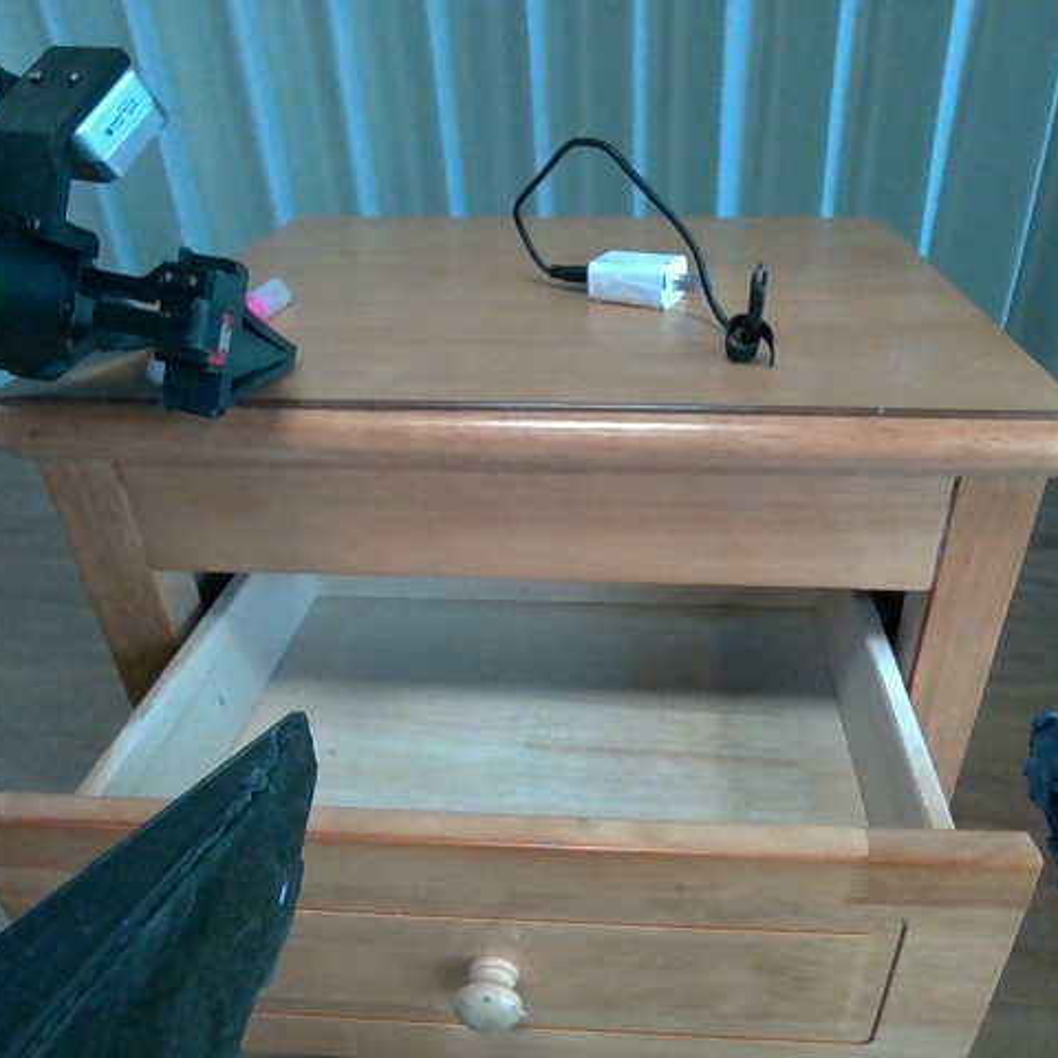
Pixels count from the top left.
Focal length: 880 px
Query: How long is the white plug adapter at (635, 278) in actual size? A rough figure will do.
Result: 0.05 m
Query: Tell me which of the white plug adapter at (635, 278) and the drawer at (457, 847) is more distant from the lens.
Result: the white plug adapter
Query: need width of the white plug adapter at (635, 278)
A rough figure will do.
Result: 0.03 m
